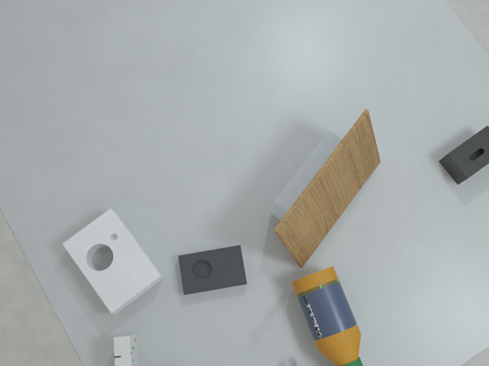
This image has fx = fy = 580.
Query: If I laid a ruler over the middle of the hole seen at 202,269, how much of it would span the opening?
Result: About 24 mm
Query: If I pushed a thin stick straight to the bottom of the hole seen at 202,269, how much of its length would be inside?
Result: About 4 mm
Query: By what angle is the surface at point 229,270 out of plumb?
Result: About 90 deg
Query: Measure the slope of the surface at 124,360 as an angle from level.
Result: About 0 deg
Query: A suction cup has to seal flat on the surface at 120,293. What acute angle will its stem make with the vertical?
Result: About 0 deg
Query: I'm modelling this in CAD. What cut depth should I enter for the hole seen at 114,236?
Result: About 5 mm
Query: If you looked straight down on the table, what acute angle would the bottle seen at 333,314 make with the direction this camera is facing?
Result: About 21 deg
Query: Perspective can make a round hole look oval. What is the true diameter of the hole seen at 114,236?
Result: About 9 mm
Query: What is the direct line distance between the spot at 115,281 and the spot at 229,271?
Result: About 134 mm
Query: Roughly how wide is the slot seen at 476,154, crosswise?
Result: About 8 mm
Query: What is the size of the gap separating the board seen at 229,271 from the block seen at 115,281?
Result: About 23 mm
